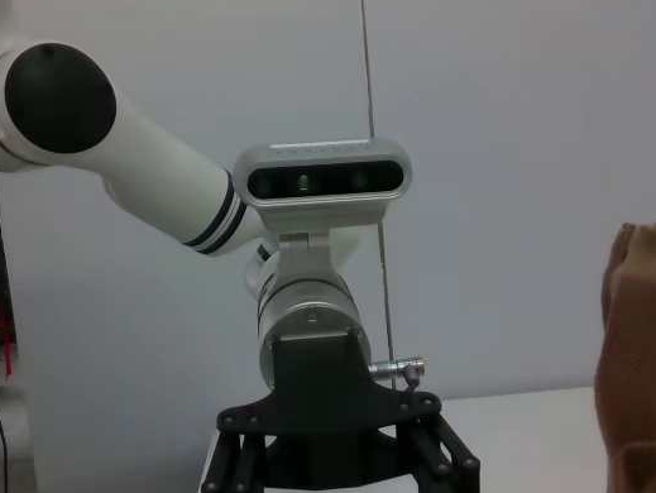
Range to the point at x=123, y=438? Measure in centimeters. 88.7
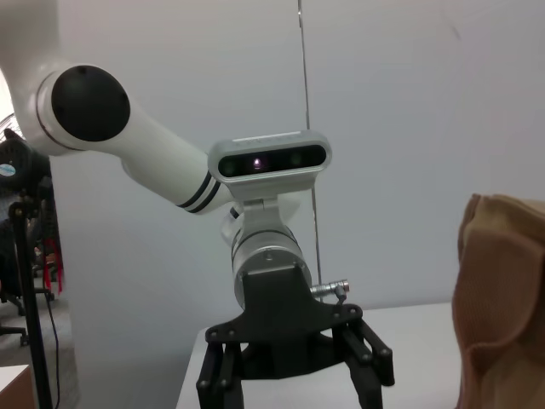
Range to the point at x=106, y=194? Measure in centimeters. 84.9
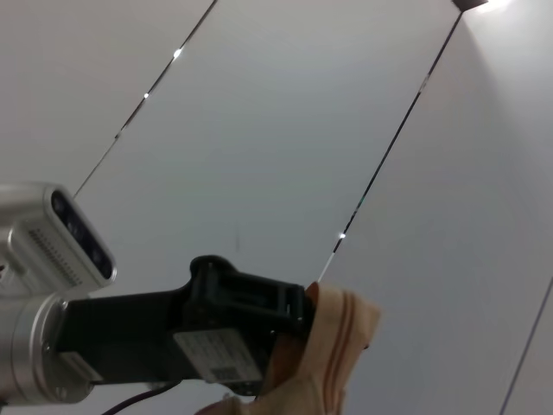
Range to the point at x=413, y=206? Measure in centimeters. 84.2
